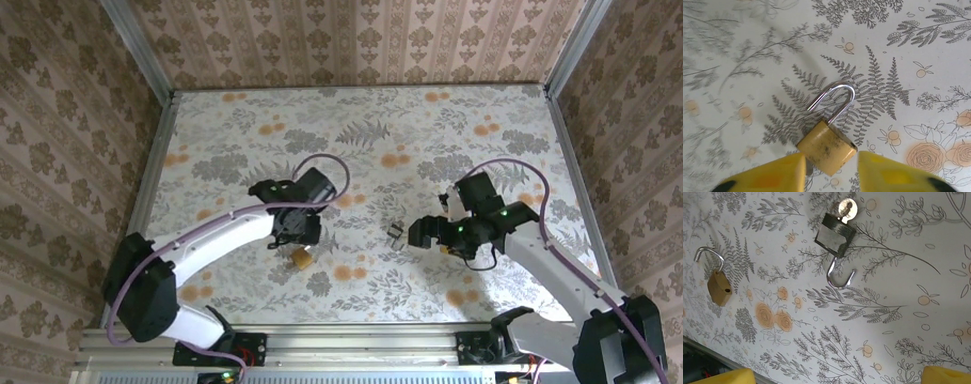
To get the tool pointing straight at the dark lock @ 835,234, which way do I go and by how much? (Unit: cm) Reply in plain English.
To point right at the dark lock @ 835,234, I need to shift 0.1 cm left and 5.9 cm up.
In this image, is the key @ 848,208 less than 8 cm from the tips of the fingers? Reply YES or NO.
NO
The dark lock @ 835,234 — how far ahead of the fingertips along the approach axis? (Unit: cm) Reply in plain English.
Moving straight along its axis, the tool tip reaches the level of the dark lock @ 835,234 after 10.5 cm.
